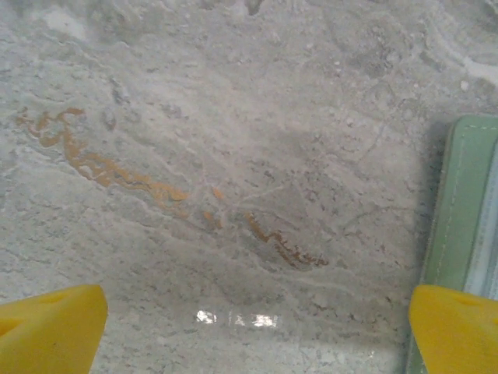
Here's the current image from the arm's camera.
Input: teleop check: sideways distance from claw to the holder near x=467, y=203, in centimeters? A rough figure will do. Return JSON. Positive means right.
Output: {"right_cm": 6}
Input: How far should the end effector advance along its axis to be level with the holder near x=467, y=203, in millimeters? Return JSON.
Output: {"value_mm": 12}
